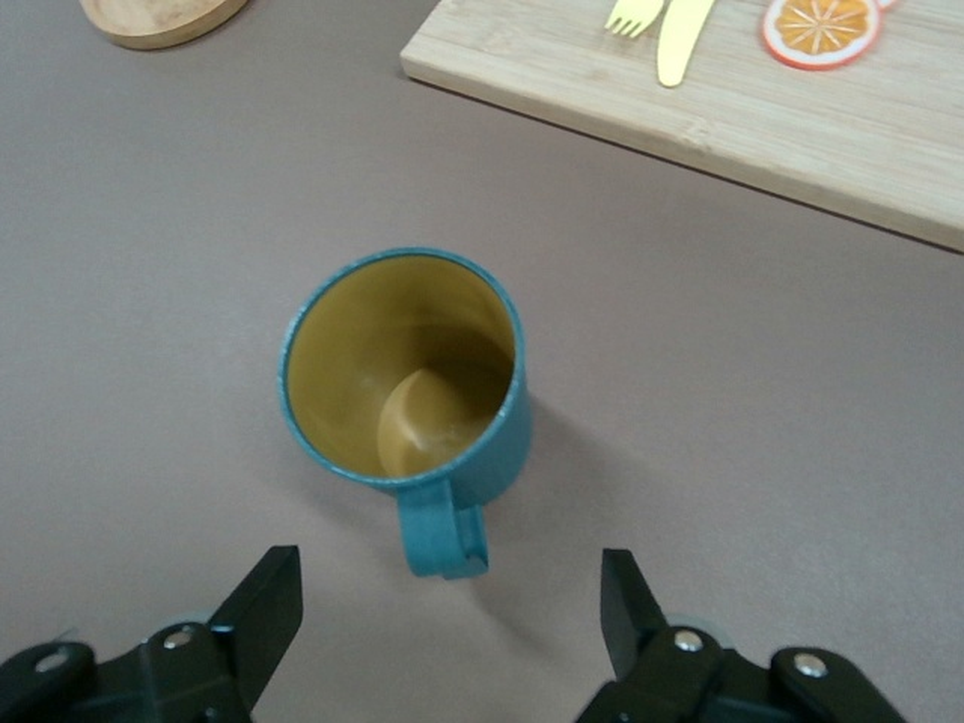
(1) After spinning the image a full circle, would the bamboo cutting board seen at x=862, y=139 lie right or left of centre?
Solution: right
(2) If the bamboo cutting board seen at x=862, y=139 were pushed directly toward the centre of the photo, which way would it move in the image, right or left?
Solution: left
